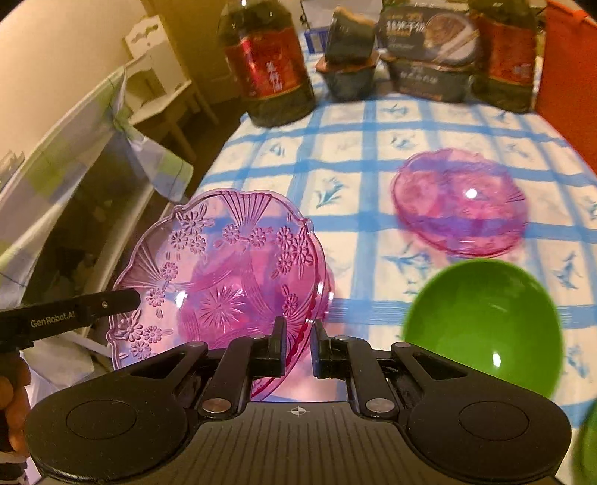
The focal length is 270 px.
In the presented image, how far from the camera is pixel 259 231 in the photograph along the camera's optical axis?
203mm

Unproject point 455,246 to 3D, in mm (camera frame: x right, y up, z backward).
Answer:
(189, 14, -296)

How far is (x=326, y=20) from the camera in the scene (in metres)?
0.684

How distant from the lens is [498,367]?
20.0 cm

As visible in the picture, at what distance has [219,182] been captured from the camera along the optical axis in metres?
0.489

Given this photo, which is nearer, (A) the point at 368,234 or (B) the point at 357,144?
(A) the point at 368,234

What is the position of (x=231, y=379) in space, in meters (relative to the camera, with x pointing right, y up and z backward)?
(-0.017, -0.032, -0.067)

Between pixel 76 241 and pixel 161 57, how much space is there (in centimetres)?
108.0

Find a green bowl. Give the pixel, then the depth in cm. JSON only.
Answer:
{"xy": [485, 321], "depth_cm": 22.0}

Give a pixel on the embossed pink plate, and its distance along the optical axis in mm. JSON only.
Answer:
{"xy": [224, 276], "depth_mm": 212}

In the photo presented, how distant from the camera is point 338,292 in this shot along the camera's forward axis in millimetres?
311

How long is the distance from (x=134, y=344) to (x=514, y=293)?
0.317 meters

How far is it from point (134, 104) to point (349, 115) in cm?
153.6

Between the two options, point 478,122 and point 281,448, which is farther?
point 478,122

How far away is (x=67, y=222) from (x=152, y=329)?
3.670 ft

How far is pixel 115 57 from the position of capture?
3.736 ft

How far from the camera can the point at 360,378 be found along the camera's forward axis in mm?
68

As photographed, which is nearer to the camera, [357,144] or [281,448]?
[281,448]

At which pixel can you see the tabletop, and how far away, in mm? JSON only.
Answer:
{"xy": [373, 157], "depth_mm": 415}

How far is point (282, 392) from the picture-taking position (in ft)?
0.874
